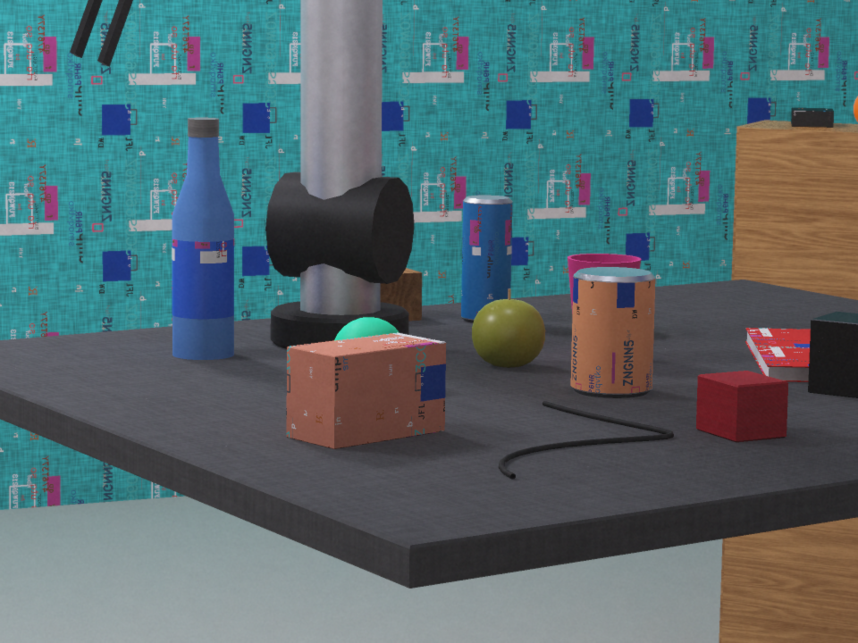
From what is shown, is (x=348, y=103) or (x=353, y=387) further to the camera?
(x=348, y=103)

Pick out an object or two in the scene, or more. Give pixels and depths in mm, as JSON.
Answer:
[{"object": "can", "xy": [485, 252], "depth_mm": 2554}, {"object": "block", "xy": [742, 405], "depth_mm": 1959}]

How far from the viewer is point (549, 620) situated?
4664mm

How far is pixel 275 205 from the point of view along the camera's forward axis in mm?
2383

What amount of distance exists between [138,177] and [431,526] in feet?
12.927

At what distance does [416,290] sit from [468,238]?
3.18 inches

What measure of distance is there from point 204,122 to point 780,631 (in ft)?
7.176

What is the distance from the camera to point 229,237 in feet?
7.596

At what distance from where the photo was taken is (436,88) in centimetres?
576.6

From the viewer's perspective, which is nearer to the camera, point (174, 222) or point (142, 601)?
point (174, 222)

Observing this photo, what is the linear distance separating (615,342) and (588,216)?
3.850 m

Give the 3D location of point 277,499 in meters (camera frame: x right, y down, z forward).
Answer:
(-0.110, 0.130, 1.750)

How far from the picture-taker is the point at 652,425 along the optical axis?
202.9 cm

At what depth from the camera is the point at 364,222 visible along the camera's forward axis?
234.5cm

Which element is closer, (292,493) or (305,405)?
(292,493)

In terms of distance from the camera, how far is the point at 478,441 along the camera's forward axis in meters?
1.951

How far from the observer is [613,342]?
214.0 cm

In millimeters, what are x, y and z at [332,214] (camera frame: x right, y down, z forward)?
(-95, -105, 2359)
